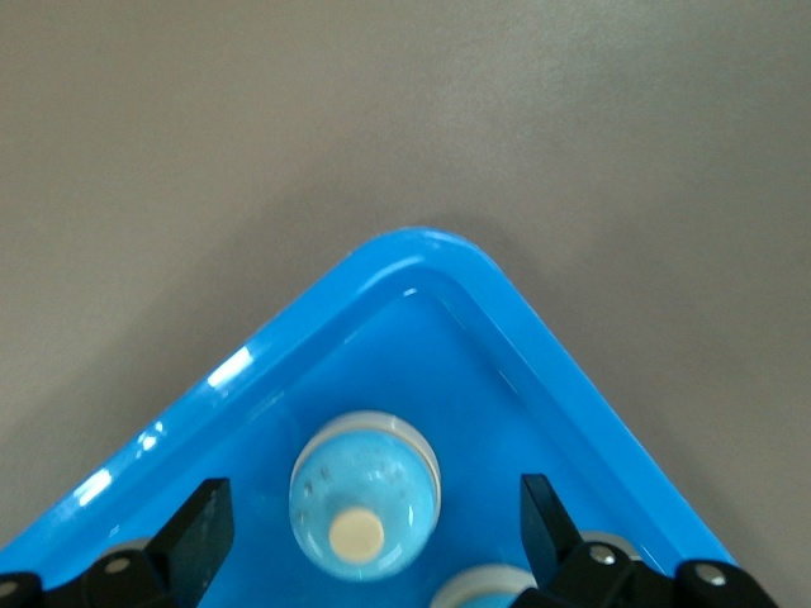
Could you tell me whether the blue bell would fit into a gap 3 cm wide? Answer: nope
